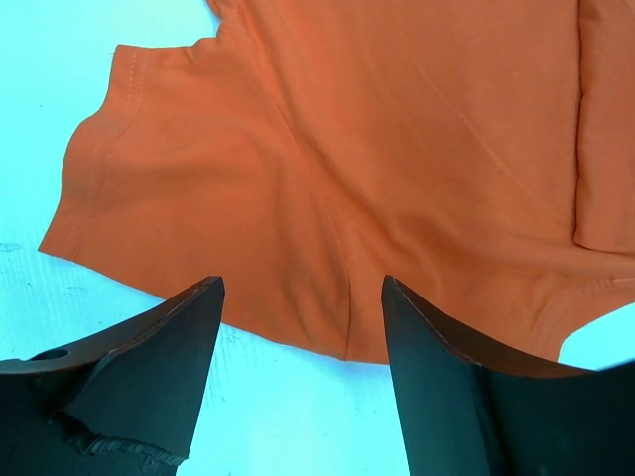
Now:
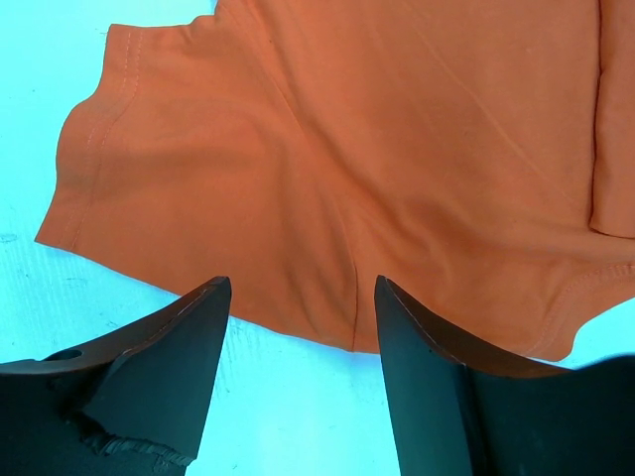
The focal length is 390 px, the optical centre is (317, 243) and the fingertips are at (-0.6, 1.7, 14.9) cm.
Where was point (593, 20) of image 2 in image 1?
[574, 47]
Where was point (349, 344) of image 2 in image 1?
[342, 353]
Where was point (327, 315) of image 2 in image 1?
[321, 324]
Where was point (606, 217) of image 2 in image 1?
[589, 232]
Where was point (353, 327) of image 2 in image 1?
[346, 337]
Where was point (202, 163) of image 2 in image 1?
[202, 177]
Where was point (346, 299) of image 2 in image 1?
[340, 310]
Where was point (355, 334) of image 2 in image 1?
[348, 344]
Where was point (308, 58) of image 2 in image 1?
[304, 78]
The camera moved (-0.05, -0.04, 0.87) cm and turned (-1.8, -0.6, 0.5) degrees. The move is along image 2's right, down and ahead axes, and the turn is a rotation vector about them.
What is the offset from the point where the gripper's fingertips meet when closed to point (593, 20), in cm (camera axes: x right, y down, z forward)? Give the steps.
In image 1: (574, 47)
Lens distortion: small, but the point shifts too little to triangulate reliably
Depth by eye ≈ 23.2 cm
Right of the camera ≈ 16.6 cm
Down from the camera ≈ -13.5 cm
From the fingertips = (right, down, depth) − fingertips = (16.6, -13.5, 23.2) − (-0.6, 1.7, 14.9) = (17.2, -15.2, 8.3) cm
If I closed now, would that point be between the fingertips? no
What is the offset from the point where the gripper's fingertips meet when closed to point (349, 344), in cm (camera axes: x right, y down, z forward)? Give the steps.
In image 1: (342, 353)
Lens distortion: small
Corrected for the turn = (342, 353) rotated by (1.8, 0.6, -0.5) degrees = (347, 340)
Parallax in y = 340 − 344 = -4 px, too small to triangulate
Depth by eye ≈ 23.1 cm
Right of the camera = (x − centre x) × depth / focal length = (349 − 317) × 23.1 / 390 = 1.9 cm
Down from the camera = (y − centre y) × depth / focal length = (344 − 243) × 23.1 / 390 = 6.0 cm
From the fingertips = (right, down, depth) − fingertips = (1.9, 6.0, 23.1) − (-0.6, 1.7, 14.9) = (2.5, 4.3, 8.2) cm
If I closed now, would that point be between the fingertips? no
